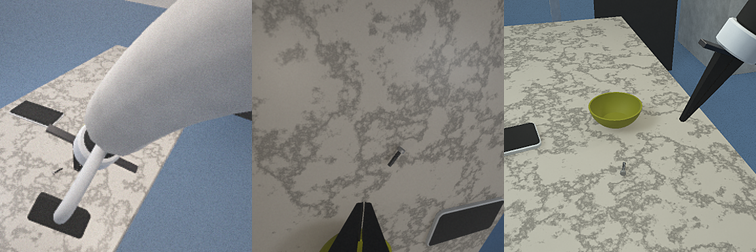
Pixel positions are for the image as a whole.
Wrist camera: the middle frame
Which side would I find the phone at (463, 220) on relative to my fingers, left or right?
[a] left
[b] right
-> [b]
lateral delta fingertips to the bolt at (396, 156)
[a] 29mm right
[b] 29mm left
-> [a]
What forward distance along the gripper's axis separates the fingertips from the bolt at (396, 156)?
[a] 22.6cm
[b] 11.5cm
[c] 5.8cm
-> [b]
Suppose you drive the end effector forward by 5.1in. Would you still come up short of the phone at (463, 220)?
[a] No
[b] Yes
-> [b]
